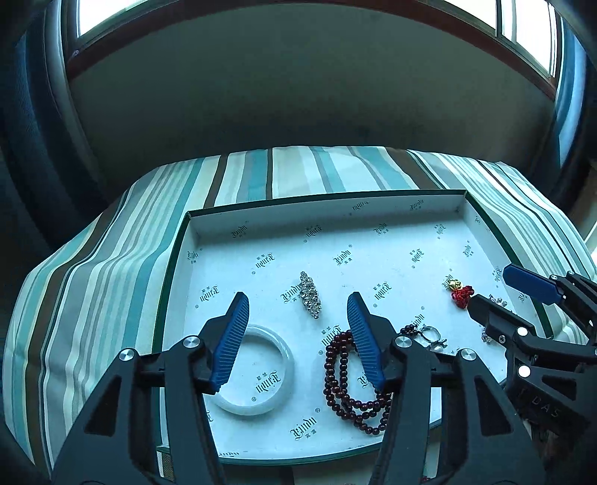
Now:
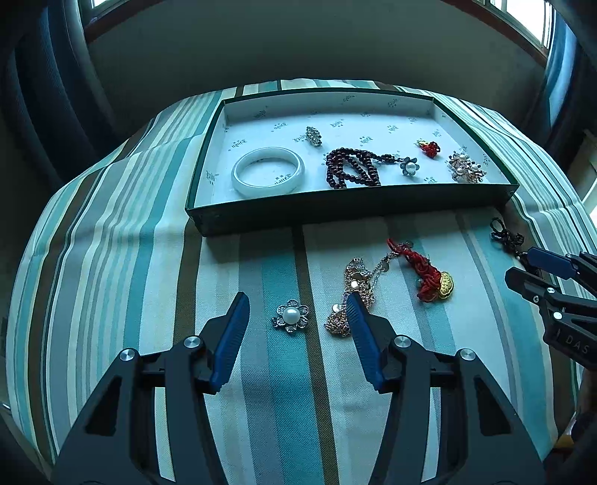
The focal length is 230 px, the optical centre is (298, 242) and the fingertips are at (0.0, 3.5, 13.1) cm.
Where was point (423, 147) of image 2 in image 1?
[454, 293]
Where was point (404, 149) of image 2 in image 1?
[430, 301]
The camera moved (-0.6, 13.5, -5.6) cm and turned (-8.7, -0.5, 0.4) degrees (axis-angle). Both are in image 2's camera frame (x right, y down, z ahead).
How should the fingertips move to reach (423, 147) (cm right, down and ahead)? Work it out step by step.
Same point in image 1: (454, 293)
Lens distortion: too large to triangulate
Depth by eye ~ 22.9 cm
Right of the camera ~ 15.1 cm
Down from the camera ~ -11.4 cm
From the fingertips = (right, down, depth) - fingertips = (15.1, -11.4, 22.9) - (0.0, 3.5, 13.1) = (15.1, -14.9, 9.8) cm
Would the fingertips close on that exact spot? no
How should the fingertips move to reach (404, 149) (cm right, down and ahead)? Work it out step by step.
Same point in image 1: (430, 301)
Lens distortion: too large to triangulate
Depth by eye ~ 23.7 cm
Right of the camera ~ 12.7 cm
Down from the camera ~ -11.1 cm
From the fingertips = (right, down, depth) - fingertips = (12.7, -11.1, 23.7) - (0.0, 3.5, 13.1) = (12.7, -14.6, 10.6) cm
Would the fingertips close on that exact spot? no
